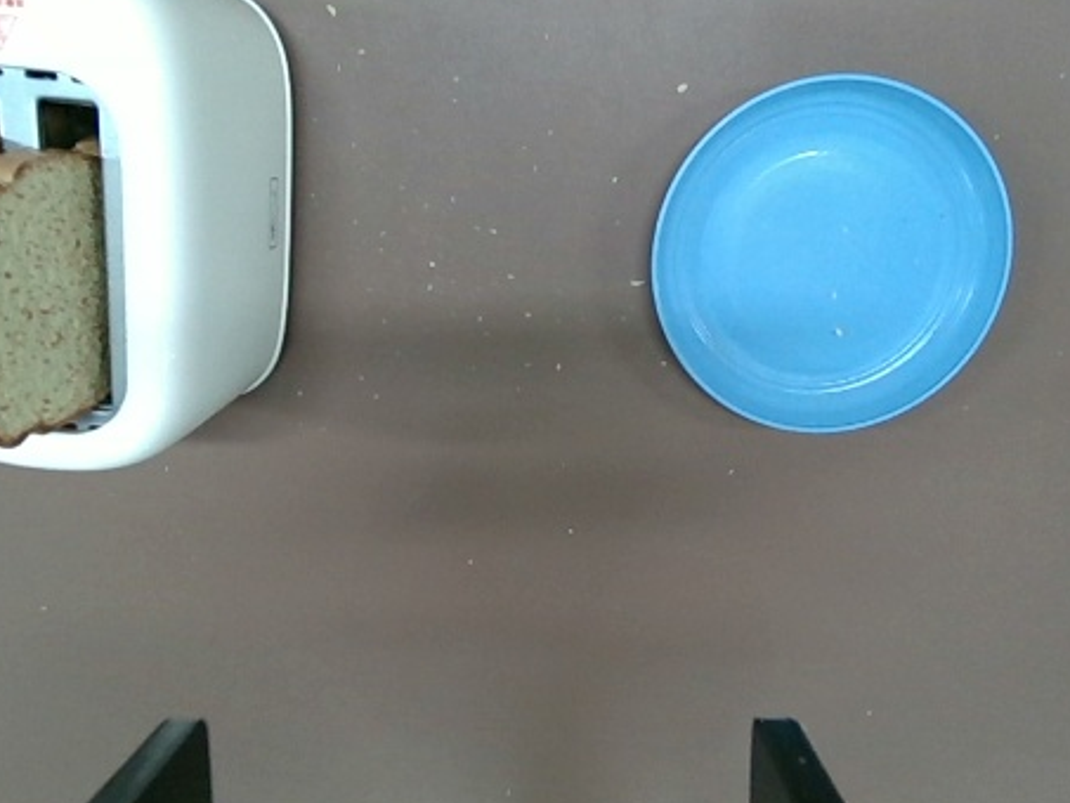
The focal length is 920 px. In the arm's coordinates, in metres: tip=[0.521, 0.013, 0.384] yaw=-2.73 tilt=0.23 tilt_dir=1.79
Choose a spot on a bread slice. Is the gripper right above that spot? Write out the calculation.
Bread slice: pixel (5, 277)
Going straight down, the gripper lands at: (552, 295)
Gap right in the image: about -0.193 m
Gap up in the image: about 0.052 m
Image right, in the arm's axes = (cos(yaw), sin(yaw)) = (cos(-2.73), sin(-2.73)) = (-0.916, -0.400)
Image up, in the arm's axes = (-sin(yaw), cos(yaw)) = (0.400, -0.916)
Move = gap right * image right + gap up * image up = -0.193 * (-0.916, -0.400) + 0.052 * (0.400, -0.916) = (0.198, 0.030) m
Goal = tip + move = (0.521, 0.013) + (0.198, 0.030) = (0.719, 0.043) m
Length of the move = sqrt(0.198^2 + 0.030^2) = 0.200 m
Lined up (within 0.02 m)? 0.200 >= 0.02, so no
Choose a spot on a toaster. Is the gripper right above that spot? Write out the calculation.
Toaster: pixel (64, 38)
Going straight down, the gripper lands at: (552, 295)
Gap right in the image: about -0.181 m
Gap up in the image: about 0.136 m
Image right, in the arm's axes = (cos(yaw), sin(yaw)) = (cos(-2.73), sin(-2.73)) = (-0.916, -0.400)
Image up, in the arm's axes = (-sin(yaw), cos(yaw)) = (0.400, -0.916)
Move = gap right * image right + gap up * image up = -0.181 * (-0.916, -0.400) + 0.136 * (0.400, -0.916) = (0.220, -0.052) m
Goal = tip + move = (0.521, 0.013) + (0.220, -0.052) = (0.741, -0.039) m
Length of the move = sqrt(0.220^2 + (-0.052)^2) = 0.226 m
Lined up (within 0.02 m)? 0.226 >= 0.02, so no
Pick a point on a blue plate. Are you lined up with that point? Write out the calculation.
Blue plate: pixel (834, 223)
Going straight down, the gripper lands at: (552, 295)
Gap right in the image: about 0.160 m
Gap up in the image: about 0.041 m
Image right, in the arm's axes = (cos(yaw), sin(yaw)) = (cos(-2.73), sin(-2.73)) = (-0.916, -0.400)
Image up, in the arm's axes = (-sin(yaw), cos(yaw)) = (0.400, -0.916)
Move = gap right * image right + gap up * image up = 0.160 * (-0.916, -0.400) + 0.041 * (0.400, -0.916) = (-0.130, -0.102) m
Goal = tip + move = (0.521, 0.013) + (-0.130, -0.102) = (0.391, -0.089) m
Length of the move = sqrt((-0.130)^2 + (-0.102)^2) = 0.165 m
Lined up (within 0.02 m)? 0.165 >= 0.02, so no
